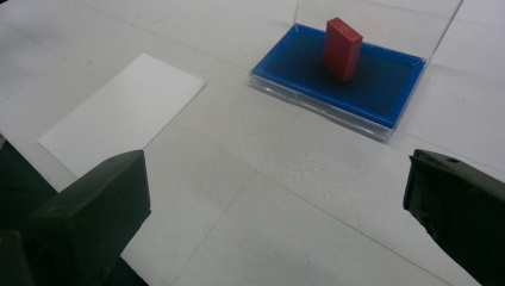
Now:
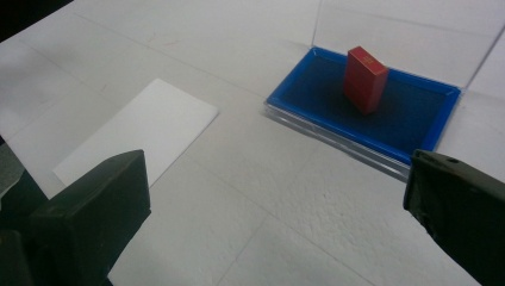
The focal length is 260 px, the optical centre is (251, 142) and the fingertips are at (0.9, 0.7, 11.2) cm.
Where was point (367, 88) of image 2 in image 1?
[344, 56]
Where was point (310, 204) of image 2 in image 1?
[293, 162]
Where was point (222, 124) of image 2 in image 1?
[209, 94]
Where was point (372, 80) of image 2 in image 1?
[348, 47]
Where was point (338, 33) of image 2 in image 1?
[318, 12]
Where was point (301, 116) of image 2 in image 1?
[285, 84]
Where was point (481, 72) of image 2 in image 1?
[441, 46]
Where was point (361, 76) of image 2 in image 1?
[338, 44]
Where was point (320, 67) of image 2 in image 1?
[302, 41]
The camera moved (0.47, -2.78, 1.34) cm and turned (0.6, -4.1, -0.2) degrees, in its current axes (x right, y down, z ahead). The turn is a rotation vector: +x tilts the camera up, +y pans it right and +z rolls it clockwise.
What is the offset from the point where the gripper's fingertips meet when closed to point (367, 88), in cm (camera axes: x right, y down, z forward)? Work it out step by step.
Same point in image 1: (344, 56)
Lens distortion: small
Corrected for the turn = (344, 56) rotated by (-0.6, 4.1, 0.2) degrees = (366, 57)
Shift in y = 57 - 88 = -31 px
Pixels from centre = 57 - 142 = -85 px
Depth = (focal length * move down - pixels from centre * move ahead) / shift = (260 * (-2.78) - (-85) * 1.34) / (-31) = (-722.8 - (-113.9)) / (-31) = -608.9 / (-31) = 19.6 cm
Right of the camera = (x - centre x) * depth / focal length = (367 - 251) * 19.6 / 260 = 8.7 cm
Down from the camera = (y - centre y) * depth / focal length = (88 - 142) * 19.6 / 260 = -4.1 cm
Offset = (right, down, depth) - fingertips = (8.7, -4.1, 19.6) - (0.9, 0.7, 11.2) = (7.8, -4.8, 8.4) cm
Would closing now pinch that exact spot? no
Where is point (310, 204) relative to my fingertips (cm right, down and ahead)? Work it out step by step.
Same point in image 1: (293, 162)
Lens distortion: small
Corrected for the turn = (293, 162) rotated by (-0.6, 4.1, 0.2) degrees = (312, 165)
Shift in y = 165 - 204 = -39 px
Pixels from centre = 165 - 142 = 23 px
Depth = (focal length * move down - pixels from centre * move ahead) / shift = (260 * (-2.78) - 23 * 1.34) / (-39) = (-722.8 - 30.82) / (-39) = -753.62 / (-39) = 19.3 cm
Right of the camera = (x - centre x) * depth / focal length = (310 - 251) * 19.3 / 260 = 4.4 cm
Down from the camera = (y - centre y) * depth / focal length = (204 - 142) * 19.3 / 260 = 4.6 cm
Offset = (right, down, depth) - fingertips = (4.4, 4.6, 19.3) - (0.9, 0.7, 11.2) = (3.5, 3.9, 8.1) cm
Would closing now pinch that exact spot? no
